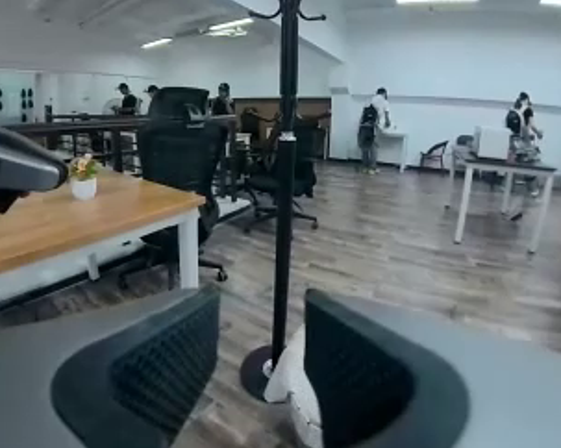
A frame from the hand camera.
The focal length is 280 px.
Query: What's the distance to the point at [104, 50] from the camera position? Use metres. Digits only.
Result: 5.04
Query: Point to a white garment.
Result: [295, 400]
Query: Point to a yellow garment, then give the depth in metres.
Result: yellow garment not visible
